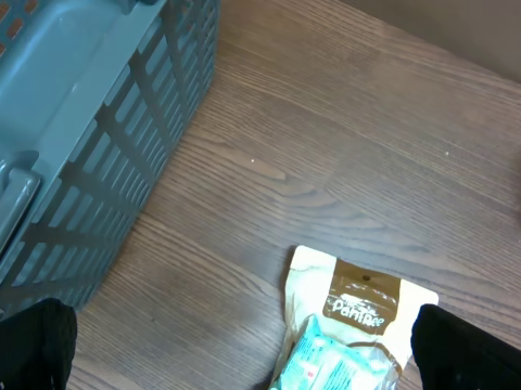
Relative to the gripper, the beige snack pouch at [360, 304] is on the right.
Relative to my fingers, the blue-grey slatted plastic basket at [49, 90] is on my left.
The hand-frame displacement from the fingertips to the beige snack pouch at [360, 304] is 12.2 cm to the right, 18.3 cm down and 19.9 cm forward.
